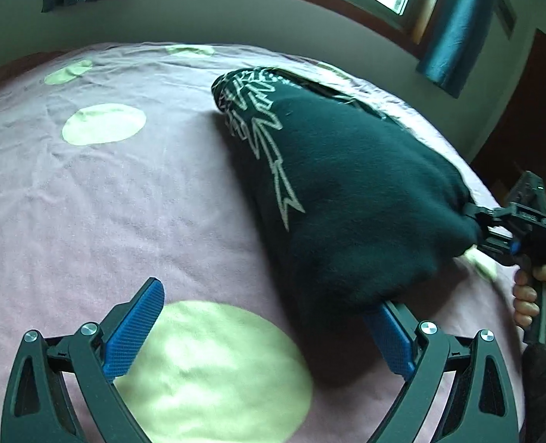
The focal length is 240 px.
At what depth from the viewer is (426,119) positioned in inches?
42.54

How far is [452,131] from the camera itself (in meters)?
1.234

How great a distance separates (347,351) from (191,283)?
0.354 feet

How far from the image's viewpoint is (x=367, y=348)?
0.445 ft

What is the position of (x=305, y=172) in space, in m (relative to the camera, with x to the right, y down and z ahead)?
(0.017, -0.026, 0.123)

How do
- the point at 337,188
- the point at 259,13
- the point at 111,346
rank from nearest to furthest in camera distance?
1. the point at 111,346
2. the point at 337,188
3. the point at 259,13

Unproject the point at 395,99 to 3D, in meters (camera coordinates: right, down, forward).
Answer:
(0.423, -0.410, 0.662)

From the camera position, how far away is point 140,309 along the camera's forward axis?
83 mm

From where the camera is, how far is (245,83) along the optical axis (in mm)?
199

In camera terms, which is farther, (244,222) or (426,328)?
(244,222)

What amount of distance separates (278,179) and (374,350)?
130mm

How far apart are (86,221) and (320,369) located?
185 millimetres

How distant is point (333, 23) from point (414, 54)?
0.468 m

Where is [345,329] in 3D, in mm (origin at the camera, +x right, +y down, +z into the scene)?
(49, 72, 143)

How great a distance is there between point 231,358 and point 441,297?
20.4cm

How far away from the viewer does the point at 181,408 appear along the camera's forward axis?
0.279ft

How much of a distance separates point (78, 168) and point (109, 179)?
0.127 feet

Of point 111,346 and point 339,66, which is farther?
point 339,66

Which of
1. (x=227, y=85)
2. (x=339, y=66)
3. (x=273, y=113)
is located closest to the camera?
(x=273, y=113)

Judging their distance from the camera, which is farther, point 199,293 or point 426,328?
point 199,293

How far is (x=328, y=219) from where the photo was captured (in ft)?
0.355

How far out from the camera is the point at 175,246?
0.485ft

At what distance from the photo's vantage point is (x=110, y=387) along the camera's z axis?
42 millimetres
